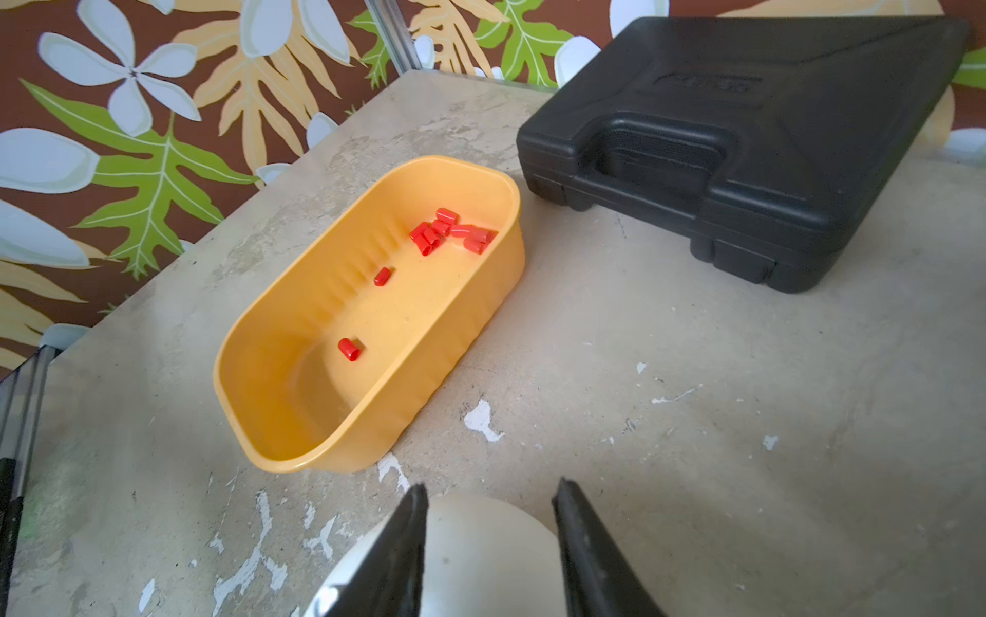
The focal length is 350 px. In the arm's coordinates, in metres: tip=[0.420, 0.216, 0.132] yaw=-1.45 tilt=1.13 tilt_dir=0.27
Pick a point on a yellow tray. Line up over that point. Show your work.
Yellow tray: at (316, 410)
Going straight down, the gripper lands at: (557, 547)
Error right in the image ≈ -0.189 m
Error up in the image ≈ 0.090 m
Image right, in the arm's axes = (cos(yaw), sin(yaw)) = (cos(-1.45), sin(-1.45)) = (0.121, -0.993)
Image up, in the arm's axes = (-sin(yaw), cos(yaw)) = (0.993, 0.121)
Move = error right × image right + error up × image up = -0.189 × (0.121, -0.993) + 0.090 × (0.993, 0.121) = (0.067, 0.199) m
Target = tip + move = (0.420, 0.216) + (0.067, 0.199) = (0.487, 0.415) m
Length of the move = √(0.067² + 0.199²) = 0.210 m
Lined up before the move (within 0.02 m)? 0.210 ≥ 0.02, so no
